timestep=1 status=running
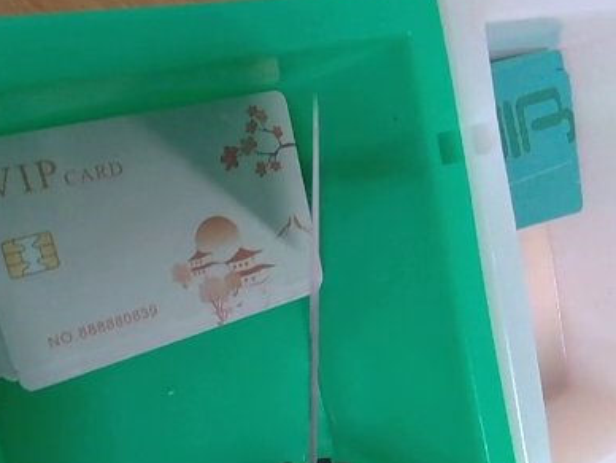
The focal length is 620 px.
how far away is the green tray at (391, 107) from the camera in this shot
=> Its depth is about 14 centimeters.
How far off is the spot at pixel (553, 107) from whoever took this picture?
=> Approximately 23 centimeters.
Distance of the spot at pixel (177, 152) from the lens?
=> Close to 16 centimeters.
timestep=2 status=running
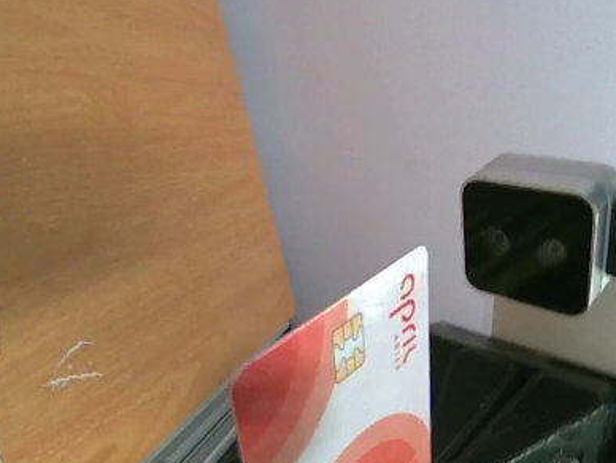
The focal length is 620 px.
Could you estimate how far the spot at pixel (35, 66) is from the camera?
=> It's about 37 centimeters away.
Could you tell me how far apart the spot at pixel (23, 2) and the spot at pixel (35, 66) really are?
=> About 4 centimeters, straight-line.
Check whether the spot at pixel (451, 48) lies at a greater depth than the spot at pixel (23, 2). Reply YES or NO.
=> YES.
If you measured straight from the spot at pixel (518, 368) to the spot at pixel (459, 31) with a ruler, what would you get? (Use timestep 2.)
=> Just about 53 centimeters.
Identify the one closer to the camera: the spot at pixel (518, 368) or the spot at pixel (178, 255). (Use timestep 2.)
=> The spot at pixel (518, 368) is nearer.
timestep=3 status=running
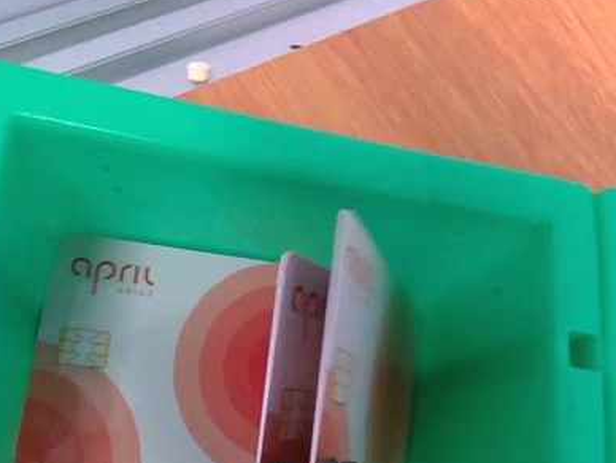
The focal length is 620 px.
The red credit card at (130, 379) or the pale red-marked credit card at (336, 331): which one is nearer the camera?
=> The pale red-marked credit card is nearer.
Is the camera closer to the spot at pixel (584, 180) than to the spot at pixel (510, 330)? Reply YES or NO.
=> NO.
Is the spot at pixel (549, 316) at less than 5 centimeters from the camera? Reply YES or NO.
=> NO.
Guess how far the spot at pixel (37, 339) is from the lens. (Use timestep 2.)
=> Looks like 32 centimeters.
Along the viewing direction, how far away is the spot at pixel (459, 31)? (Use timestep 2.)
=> Close to 65 centimeters.
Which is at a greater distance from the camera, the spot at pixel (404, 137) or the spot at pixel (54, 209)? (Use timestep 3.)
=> It would be the spot at pixel (404, 137).
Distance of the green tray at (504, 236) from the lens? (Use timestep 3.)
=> It's about 13 centimeters away.
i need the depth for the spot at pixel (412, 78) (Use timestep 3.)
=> 22 centimeters from the camera.
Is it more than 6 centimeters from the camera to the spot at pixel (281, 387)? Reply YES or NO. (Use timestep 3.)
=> YES.
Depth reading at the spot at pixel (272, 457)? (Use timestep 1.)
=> Its depth is about 20 centimeters.
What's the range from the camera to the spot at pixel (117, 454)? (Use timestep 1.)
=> Estimated at 18 centimeters.
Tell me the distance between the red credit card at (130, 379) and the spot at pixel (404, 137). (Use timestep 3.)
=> It's about 12 centimeters.
